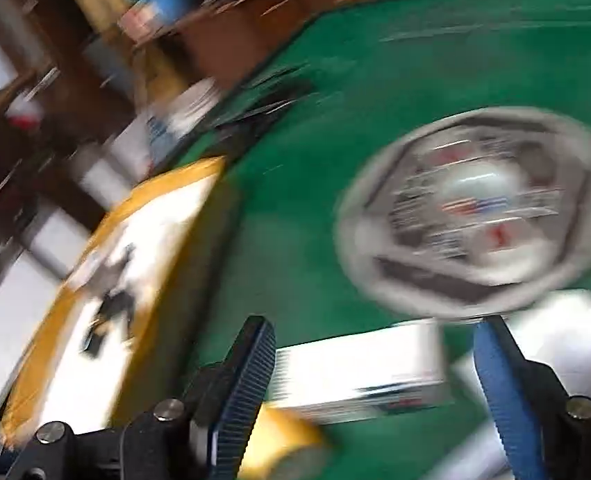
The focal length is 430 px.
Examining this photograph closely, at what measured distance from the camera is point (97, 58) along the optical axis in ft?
10.879

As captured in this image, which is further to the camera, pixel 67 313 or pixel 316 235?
pixel 67 313

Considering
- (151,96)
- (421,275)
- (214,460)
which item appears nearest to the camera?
(214,460)

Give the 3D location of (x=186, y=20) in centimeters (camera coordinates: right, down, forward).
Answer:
(-49.6, -90.3, 159.6)

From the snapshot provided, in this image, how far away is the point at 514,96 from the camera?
31.0 cm

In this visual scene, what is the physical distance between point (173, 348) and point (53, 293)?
254.1 cm

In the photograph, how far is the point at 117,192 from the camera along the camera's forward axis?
8.838ft

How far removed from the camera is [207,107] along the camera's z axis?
78.35 inches

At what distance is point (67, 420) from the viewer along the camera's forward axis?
0.323 metres

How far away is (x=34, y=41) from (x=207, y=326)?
4118mm

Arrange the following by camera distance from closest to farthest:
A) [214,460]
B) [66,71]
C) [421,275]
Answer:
[214,460], [421,275], [66,71]

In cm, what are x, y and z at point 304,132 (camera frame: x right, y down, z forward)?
(0.8, -11.0, 42.8)

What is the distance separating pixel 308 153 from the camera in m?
0.397

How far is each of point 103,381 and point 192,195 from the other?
19.3 cm

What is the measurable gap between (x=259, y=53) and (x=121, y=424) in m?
1.545

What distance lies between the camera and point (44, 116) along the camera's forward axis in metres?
3.861

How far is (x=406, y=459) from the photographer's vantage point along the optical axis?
0.185 meters

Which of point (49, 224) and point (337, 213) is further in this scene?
point (49, 224)

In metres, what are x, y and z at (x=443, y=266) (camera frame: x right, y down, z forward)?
(0.088, 0.017, 0.245)

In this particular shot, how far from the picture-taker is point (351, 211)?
1.037 ft

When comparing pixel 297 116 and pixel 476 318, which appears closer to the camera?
pixel 476 318

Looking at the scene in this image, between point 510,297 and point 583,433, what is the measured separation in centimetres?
16.3

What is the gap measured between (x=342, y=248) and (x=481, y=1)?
40.6cm
